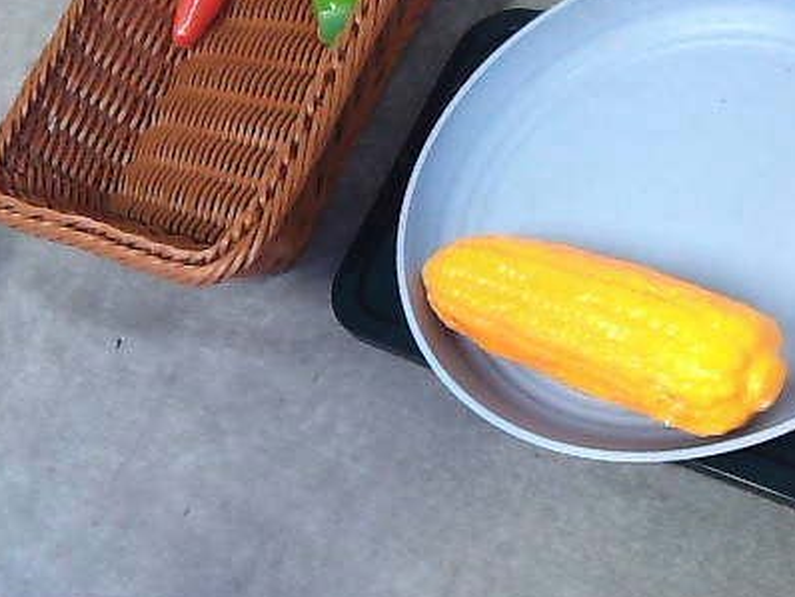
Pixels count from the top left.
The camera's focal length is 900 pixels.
- How wide should I open the fingers to get around the corn? (Unit: millimeters) Tell me briefly.
- The breadth of the corn is about 45 mm.
- How much does the corn measure along its longest side? (Unit: millimeters) Tell me briefly.
- Tip to tip, the corn measures about 130 mm.
- Find the distance between the brown wicker basket and the camera. (Unit: millimeters) Tell me briefly.
- The brown wicker basket is at a depth of 470 mm.
